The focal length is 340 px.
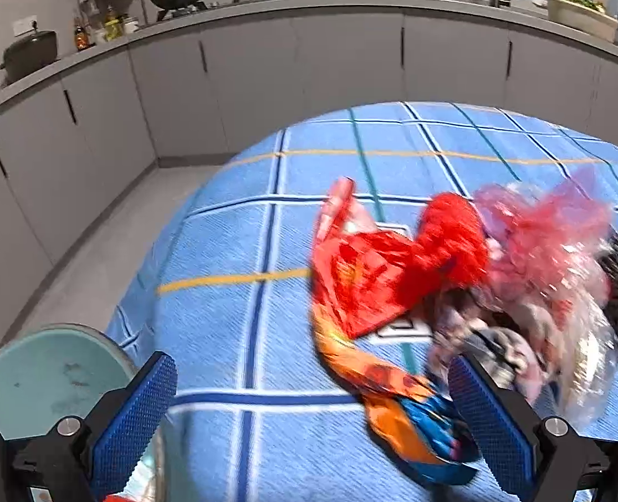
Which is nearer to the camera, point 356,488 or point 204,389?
point 356,488

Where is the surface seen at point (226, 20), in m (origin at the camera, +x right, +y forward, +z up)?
(-0.336, 1.143, 0.947)

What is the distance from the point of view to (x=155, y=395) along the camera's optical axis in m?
0.089

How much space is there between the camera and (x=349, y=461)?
11.8 cm

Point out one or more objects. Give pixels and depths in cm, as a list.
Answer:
- pale teal round bin [35, 384]: 21.1 cm
- red wrapper [384, 273]: 17.3 cm
- blue checked tablecloth [290, 229]: 23.5 cm

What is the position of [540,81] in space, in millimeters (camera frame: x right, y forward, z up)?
(932, 1023, 696)

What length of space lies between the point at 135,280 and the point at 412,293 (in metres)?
0.354

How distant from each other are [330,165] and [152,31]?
4.809 feet

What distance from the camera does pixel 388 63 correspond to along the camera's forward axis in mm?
1166

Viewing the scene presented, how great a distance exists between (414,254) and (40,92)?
1.389 m

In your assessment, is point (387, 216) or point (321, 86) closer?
point (387, 216)

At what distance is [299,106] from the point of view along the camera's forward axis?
1365 mm

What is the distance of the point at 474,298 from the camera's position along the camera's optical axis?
0.507 ft

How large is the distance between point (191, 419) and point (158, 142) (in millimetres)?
1775

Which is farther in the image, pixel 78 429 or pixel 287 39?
pixel 287 39

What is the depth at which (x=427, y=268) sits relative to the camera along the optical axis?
0.495 feet

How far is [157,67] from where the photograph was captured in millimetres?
1326

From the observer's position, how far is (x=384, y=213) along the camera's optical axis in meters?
0.248
